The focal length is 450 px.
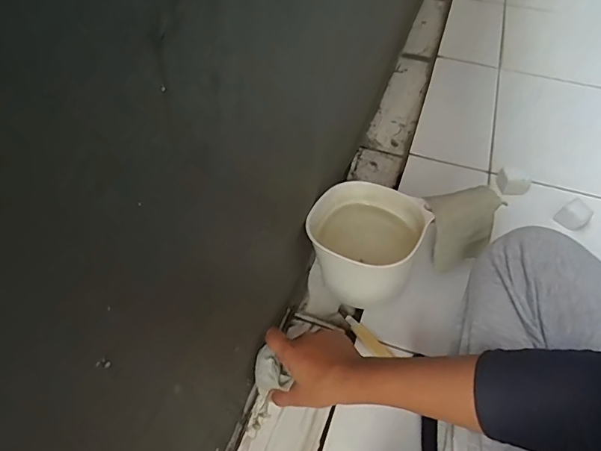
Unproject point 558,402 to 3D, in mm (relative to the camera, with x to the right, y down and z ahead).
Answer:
(187, 128, 324)

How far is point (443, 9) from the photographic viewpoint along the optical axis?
125.4 centimetres

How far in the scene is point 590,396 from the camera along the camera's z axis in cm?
31.1

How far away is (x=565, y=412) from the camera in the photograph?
32.0 cm

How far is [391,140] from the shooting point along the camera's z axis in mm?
879

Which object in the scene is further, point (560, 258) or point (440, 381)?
point (560, 258)

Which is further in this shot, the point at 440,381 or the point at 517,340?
the point at 517,340

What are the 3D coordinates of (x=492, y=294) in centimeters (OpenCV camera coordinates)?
(19.2, 6.9, 44.9)

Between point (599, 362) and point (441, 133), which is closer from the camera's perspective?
point (599, 362)

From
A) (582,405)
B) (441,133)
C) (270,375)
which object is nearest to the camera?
(582,405)

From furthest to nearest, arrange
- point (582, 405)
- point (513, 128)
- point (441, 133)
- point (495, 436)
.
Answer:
1. point (513, 128)
2. point (441, 133)
3. point (495, 436)
4. point (582, 405)

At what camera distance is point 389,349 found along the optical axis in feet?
1.886

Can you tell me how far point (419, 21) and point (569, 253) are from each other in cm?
95.9

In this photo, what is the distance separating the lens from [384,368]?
0.417 meters

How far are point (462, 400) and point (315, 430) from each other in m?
0.214

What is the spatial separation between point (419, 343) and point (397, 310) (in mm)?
49

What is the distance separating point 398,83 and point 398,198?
0.491 metres

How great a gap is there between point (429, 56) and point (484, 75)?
140 mm

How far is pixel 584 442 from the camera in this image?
1.012 ft

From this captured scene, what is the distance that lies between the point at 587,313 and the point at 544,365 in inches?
3.72

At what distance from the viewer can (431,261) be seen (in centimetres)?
60.3

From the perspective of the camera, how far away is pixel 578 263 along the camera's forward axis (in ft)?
1.447

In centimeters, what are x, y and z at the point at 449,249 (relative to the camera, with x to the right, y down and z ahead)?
(19.9, 3.2, 59.9)
